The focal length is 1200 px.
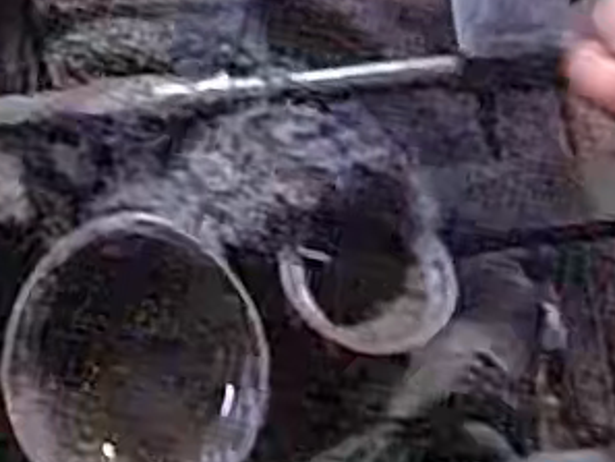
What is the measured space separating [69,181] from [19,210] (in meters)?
0.026

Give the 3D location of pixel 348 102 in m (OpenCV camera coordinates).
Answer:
(0.019, -0.060, 0.556)

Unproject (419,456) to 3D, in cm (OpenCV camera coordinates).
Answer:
(8.2, 16.6, 90.9)

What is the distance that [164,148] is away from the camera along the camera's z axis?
0.545m

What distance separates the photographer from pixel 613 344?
0.871 m

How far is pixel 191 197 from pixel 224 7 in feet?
0.633

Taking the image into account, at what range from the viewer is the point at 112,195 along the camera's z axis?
0.543 metres

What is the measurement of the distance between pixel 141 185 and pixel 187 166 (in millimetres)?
23

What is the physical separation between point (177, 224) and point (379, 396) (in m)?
0.452

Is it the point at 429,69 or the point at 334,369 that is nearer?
the point at 429,69

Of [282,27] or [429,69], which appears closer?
[429,69]

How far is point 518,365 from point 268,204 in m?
0.424

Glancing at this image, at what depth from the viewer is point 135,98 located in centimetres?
54.3

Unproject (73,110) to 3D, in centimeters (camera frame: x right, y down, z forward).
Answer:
(-10.8, -5.5, 54.1)

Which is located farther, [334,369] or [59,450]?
[334,369]

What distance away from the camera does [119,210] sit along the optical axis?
21.10 inches

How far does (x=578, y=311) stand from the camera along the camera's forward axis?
89.5 centimetres

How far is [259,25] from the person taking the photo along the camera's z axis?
69.7 centimetres

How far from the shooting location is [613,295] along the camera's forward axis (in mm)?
878

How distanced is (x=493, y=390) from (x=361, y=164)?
16.06 inches

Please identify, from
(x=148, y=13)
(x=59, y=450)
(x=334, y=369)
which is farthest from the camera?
(x=334, y=369)

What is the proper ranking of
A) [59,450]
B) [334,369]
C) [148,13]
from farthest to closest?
[334,369]
[148,13]
[59,450]

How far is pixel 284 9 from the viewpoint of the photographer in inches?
27.56
